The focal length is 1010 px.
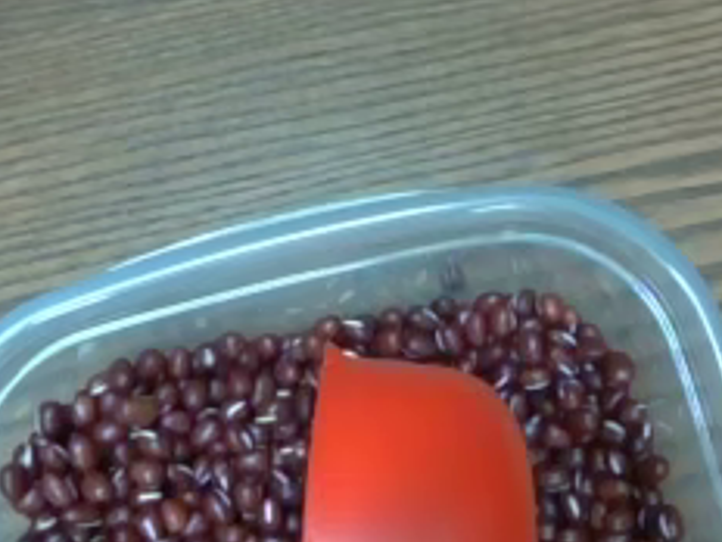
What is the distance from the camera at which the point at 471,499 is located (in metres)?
0.119

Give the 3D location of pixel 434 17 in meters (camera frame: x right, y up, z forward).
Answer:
(0.020, 0.071, 0.288)

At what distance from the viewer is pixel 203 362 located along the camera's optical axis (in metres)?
0.221

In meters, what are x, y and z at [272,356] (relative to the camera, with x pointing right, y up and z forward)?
(-0.020, -0.019, 0.223)

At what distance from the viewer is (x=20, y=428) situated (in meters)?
0.203

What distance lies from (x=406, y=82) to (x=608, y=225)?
10.6cm

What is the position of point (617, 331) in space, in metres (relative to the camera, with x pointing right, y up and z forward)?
(0.053, -0.013, 0.213)

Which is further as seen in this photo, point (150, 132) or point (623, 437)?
point (150, 132)

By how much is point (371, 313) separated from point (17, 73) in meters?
0.137

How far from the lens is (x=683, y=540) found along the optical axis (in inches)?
8.07

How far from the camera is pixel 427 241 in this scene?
200 millimetres

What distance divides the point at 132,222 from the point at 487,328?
0.352 feet

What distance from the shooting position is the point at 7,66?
29.0 cm

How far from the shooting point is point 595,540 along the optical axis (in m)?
0.209

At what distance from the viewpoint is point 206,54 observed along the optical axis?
0.288m

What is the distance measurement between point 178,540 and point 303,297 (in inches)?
2.25

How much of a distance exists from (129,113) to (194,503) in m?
0.123

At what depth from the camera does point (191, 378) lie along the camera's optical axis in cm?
22.1

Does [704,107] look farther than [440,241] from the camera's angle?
Yes

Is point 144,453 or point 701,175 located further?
point 701,175

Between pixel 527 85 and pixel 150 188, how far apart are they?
0.107 meters
